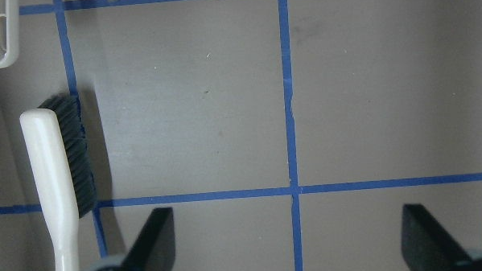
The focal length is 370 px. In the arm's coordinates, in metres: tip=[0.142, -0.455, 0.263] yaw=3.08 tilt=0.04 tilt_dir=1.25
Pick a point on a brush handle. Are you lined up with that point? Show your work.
Brush handle: pixel (40, 125)
Going straight down, the gripper lands at: (273, 98)
Gap right in the picture ≈ -0.236 m
Gap up in the picture ≈ -0.012 m
Picture right, in the arm's axes = (cos(yaw), sin(yaw)) = (cos(3.08), sin(3.08)) = (-0.998, 0.062)
Picture up, in the arm's axes = (-sin(yaw), cos(yaw)) = (-0.062, -0.998)
Move = gap right × picture right + gap up × picture up = -0.236 × (-0.998, 0.062) + (-0.012) × (-0.062, -0.998) = (0.236, -0.003) m
Target = tip + move = (0.142, -0.455) + (0.236, -0.003) = (0.378, -0.458) m
Distance to move = √(0.236² + (-0.003)²) = 0.236 m
Lined up (within 0.02 m)? 0.236 ≥ 0.02, so no
